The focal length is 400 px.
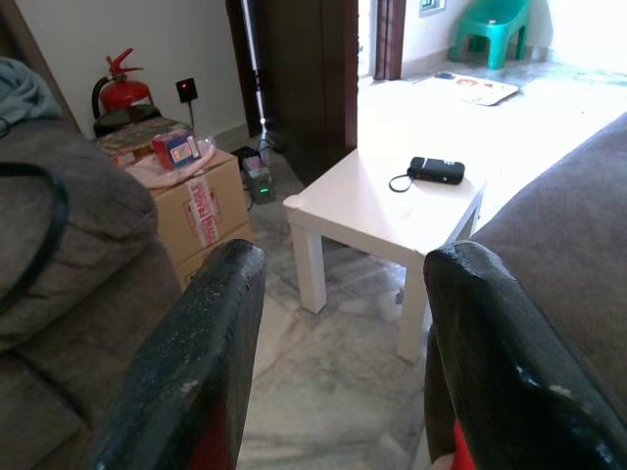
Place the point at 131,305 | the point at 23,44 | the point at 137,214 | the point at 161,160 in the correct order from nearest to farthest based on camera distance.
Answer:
1. the point at 137,214
2. the point at 131,305
3. the point at 161,160
4. the point at 23,44

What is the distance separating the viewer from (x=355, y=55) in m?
0.909

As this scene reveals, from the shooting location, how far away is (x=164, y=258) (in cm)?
62.0

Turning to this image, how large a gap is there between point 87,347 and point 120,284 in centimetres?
10.7

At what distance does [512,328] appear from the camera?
63 millimetres

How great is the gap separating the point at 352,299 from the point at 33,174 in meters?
0.783

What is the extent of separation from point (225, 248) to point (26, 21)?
57.44 inches

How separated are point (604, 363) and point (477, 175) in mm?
654

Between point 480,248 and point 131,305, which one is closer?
point 480,248

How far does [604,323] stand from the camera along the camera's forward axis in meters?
0.322

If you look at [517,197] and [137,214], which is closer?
[517,197]

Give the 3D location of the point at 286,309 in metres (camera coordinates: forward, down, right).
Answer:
(1.068, 0.204, -0.079)

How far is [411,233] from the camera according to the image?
0.758 metres

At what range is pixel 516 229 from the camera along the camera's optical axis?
0.403m

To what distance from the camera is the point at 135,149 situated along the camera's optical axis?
2.890 ft

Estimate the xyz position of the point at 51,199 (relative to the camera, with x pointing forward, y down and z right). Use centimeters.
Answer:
(49.4, -4.5, -33.3)

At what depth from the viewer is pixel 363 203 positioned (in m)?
0.845

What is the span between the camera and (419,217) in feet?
2.600

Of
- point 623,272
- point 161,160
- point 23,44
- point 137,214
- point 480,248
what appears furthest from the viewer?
point 23,44

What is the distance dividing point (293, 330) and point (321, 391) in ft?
0.595

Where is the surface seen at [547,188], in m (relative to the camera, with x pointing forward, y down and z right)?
(0.459, -0.054, 0.272)

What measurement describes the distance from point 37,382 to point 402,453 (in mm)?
654

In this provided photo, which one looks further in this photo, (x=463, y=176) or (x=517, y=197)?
(x=463, y=176)
